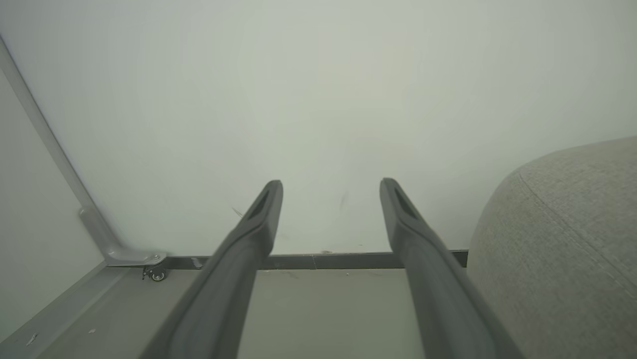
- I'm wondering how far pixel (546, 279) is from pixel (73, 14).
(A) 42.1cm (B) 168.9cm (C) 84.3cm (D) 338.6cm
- C
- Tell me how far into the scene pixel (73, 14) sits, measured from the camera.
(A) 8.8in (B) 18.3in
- B
